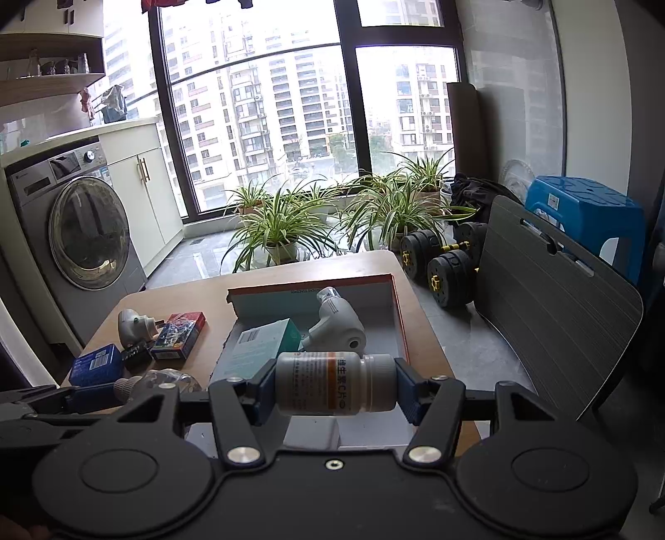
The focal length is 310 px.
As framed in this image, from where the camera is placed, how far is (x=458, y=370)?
0.766 metres

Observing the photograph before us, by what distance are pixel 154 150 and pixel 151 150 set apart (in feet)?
0.120

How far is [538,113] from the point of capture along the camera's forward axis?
3.127 ft

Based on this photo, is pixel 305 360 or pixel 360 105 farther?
pixel 360 105

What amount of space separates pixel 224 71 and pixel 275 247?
127.9 centimetres

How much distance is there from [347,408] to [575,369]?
2.069ft

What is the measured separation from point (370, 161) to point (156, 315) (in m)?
1.669

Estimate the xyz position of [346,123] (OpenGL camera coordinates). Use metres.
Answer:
(0.066, 1.030, -1.703)

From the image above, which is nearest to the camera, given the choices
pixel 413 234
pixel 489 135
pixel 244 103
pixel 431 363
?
pixel 431 363

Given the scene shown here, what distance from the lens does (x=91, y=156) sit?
3.116 feet

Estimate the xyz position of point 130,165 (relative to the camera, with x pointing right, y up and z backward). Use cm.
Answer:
(-110.4, 68.0, -130.1)

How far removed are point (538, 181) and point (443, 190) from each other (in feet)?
2.959

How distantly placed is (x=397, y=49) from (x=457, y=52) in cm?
38.2

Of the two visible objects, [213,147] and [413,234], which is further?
[213,147]

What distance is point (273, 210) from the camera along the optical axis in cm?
128.5

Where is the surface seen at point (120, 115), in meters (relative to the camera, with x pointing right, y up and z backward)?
(-1.396, 1.147, -1.409)

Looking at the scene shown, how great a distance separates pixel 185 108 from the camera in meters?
1.586

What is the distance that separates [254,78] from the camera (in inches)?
60.08

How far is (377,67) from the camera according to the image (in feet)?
4.916

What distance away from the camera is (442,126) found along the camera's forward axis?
168.1cm

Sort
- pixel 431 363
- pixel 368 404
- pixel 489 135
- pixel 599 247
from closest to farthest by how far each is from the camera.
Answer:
pixel 368 404, pixel 431 363, pixel 599 247, pixel 489 135

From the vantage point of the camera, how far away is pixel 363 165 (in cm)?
181.7

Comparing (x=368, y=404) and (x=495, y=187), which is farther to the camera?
(x=495, y=187)
